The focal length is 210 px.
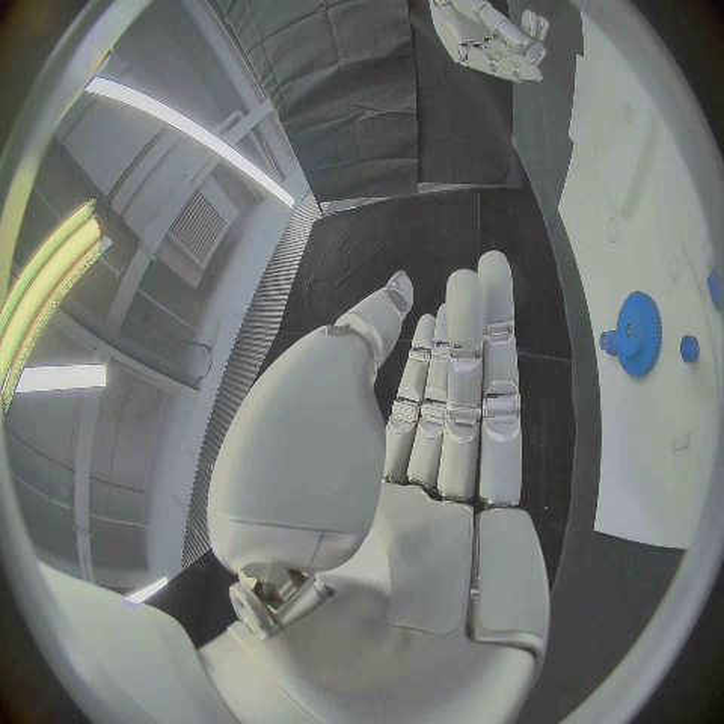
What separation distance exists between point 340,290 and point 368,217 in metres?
0.494

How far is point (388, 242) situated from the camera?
1059 mm

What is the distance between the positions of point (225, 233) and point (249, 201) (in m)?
0.487

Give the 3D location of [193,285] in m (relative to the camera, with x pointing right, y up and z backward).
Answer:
(-1.595, 0.590, -1.441)

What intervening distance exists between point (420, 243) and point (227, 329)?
4.789 ft

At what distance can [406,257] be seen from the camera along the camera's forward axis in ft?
3.229

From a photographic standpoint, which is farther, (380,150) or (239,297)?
(239,297)

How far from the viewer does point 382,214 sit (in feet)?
3.813

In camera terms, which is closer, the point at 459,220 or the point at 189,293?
the point at 459,220

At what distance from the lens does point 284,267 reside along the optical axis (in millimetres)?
1373

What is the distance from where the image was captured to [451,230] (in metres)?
0.962

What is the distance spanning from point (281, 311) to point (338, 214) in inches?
27.44

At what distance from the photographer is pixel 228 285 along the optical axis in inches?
61.85

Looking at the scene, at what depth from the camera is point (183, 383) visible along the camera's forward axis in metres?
1.265

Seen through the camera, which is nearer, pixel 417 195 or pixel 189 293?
pixel 417 195

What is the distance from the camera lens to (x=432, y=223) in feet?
3.336

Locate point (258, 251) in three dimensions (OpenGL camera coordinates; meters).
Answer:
(-0.991, 0.846, -1.625)

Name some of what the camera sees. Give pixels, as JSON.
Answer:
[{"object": "gear", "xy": [638, 334]}]
